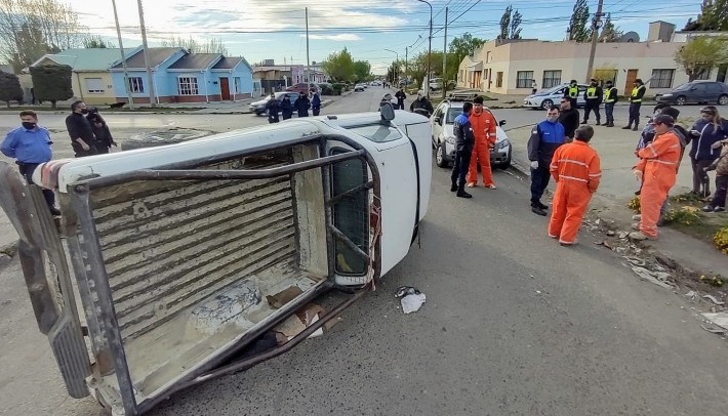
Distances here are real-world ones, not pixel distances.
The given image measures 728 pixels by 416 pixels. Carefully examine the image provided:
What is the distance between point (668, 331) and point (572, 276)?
1122 millimetres

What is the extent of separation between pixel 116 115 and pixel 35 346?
1164 inches

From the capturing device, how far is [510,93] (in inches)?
1568

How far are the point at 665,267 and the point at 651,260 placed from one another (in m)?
0.19

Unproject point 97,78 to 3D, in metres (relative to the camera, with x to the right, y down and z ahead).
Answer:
(-23.71, -11.56, 36.81)

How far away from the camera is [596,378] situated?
289 centimetres

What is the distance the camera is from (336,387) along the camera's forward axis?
2.83 m

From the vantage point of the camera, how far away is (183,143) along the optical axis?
268 centimetres

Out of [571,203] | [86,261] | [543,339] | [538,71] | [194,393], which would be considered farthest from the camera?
[538,71]

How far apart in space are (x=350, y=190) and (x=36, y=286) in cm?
224

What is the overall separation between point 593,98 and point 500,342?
1531cm

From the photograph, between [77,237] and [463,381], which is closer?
[77,237]

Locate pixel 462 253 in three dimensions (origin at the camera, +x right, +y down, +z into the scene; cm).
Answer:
(125, 58, 513)

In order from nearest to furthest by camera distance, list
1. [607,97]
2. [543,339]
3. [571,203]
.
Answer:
[543,339] → [571,203] → [607,97]

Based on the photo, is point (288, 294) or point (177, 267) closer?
point (177, 267)

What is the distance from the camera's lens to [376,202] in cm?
353

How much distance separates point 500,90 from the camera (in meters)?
42.1

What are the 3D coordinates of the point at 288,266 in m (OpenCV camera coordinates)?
(-0.74, 0.58, 4.03)

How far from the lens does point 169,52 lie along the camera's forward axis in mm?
38850

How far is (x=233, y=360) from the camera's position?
3034 mm

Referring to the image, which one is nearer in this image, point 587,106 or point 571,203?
point 571,203

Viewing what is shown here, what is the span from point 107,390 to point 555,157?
545 centimetres

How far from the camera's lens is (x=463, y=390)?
279cm
